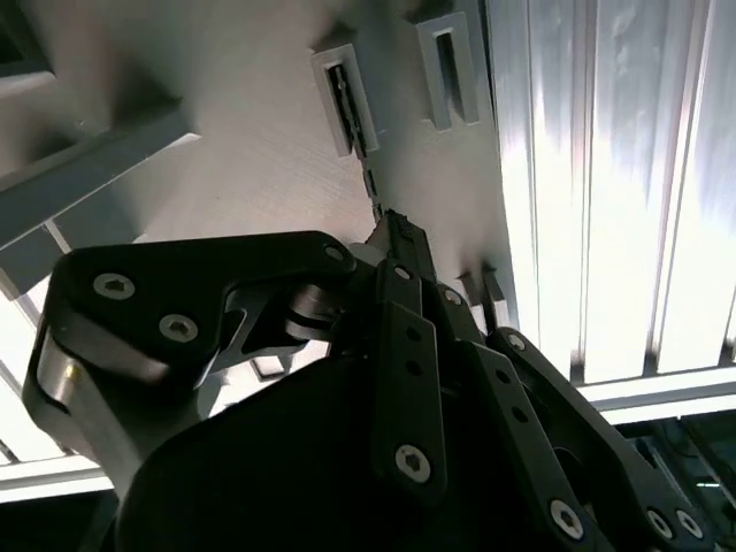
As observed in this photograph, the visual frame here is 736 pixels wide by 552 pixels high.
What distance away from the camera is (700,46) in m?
0.168

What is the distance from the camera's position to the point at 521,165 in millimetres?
191

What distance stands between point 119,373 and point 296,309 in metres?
0.046

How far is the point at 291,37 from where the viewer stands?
164 millimetres

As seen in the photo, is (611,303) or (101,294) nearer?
(101,294)

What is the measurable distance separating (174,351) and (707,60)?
8.21 inches

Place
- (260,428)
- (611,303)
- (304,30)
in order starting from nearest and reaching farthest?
(260,428) → (304,30) → (611,303)

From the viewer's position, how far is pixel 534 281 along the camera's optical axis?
22.0cm

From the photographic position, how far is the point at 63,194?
0.358 ft

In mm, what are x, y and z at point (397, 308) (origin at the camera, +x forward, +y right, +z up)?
(101, 7, -8)

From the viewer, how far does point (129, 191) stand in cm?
19.3

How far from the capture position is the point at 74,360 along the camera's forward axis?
7.5 cm

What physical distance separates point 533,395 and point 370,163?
11.4cm

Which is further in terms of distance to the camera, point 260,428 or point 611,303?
point 611,303

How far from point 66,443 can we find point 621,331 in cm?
24.1

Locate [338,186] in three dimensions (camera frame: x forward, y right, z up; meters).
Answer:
(0.192, -0.012, 0.036)

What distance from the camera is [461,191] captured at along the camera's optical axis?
0.193 metres

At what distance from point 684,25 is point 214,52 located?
172mm

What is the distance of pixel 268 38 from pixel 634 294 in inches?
7.97

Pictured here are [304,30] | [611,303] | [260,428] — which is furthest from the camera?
[611,303]

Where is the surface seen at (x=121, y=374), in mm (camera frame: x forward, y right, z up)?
(74, -40, -17)

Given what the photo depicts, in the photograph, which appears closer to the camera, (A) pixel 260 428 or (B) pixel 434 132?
(A) pixel 260 428

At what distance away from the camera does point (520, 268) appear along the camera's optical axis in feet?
0.709
